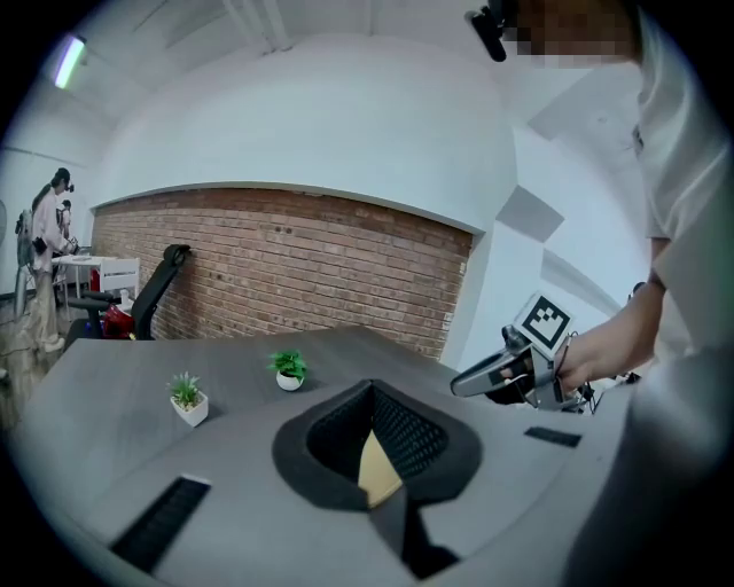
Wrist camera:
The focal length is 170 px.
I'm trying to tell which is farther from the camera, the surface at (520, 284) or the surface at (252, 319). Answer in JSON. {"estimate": "surface at (252, 319)"}
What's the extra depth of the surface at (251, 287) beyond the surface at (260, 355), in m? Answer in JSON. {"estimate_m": 0.499}
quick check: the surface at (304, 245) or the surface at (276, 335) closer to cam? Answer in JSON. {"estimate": "surface at (276, 335)"}
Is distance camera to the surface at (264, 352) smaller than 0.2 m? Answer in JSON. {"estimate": false}
